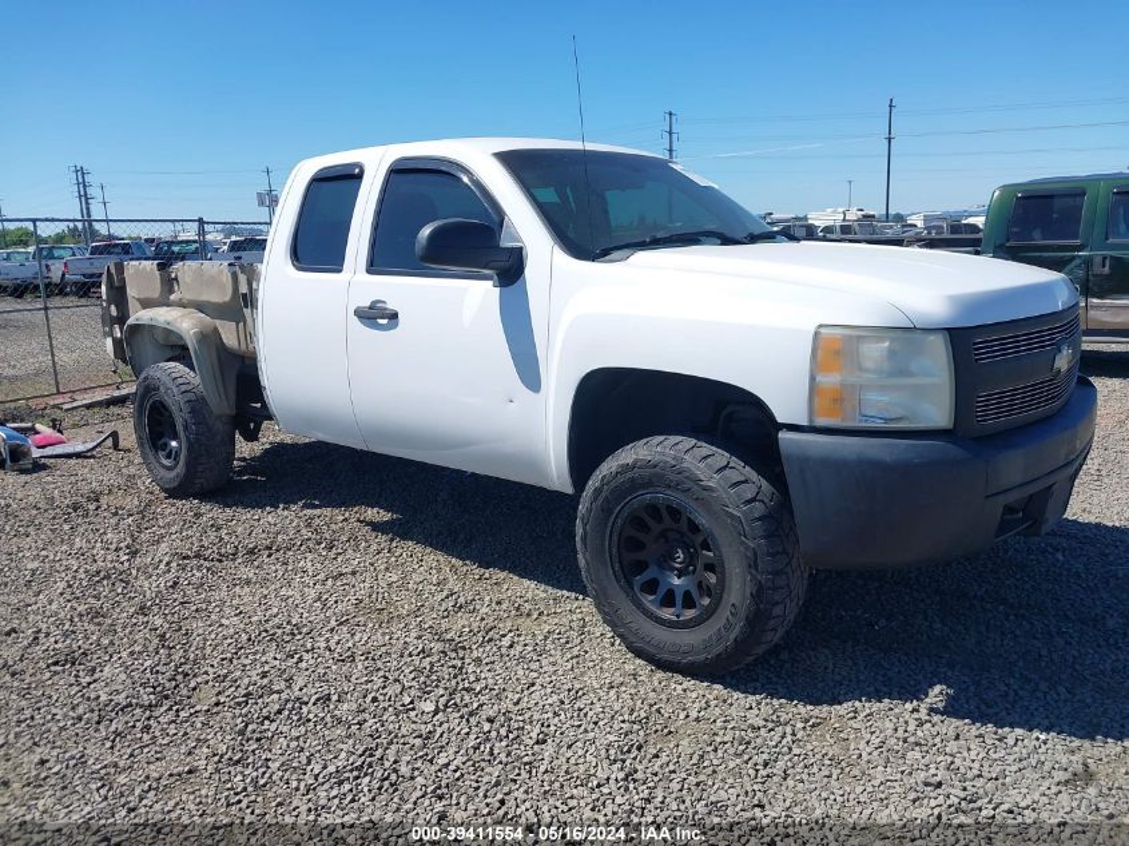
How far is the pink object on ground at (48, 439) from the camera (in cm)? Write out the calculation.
Edges: (30, 440), (67, 440)
Actual size ≈ 28.8 cm
Size in pixels = 67 − 30 = 37 px
Focal length ≈ 980 px
Depth = focal length × actual size ÷ size in pixels = 980 × 28.8 ÷ 37 = 762.8 cm
